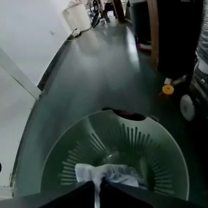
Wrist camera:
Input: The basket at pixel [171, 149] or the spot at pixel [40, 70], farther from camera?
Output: the spot at pixel [40, 70]
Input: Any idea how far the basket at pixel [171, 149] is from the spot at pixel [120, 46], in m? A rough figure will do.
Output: about 1.31 meters
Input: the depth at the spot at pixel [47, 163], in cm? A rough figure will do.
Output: about 22 centimeters
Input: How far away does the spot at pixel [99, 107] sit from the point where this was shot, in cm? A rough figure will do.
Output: about 69 centimeters
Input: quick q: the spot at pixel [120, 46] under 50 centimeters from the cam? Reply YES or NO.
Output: NO
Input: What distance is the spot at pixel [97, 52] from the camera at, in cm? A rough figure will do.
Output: about 131 centimeters
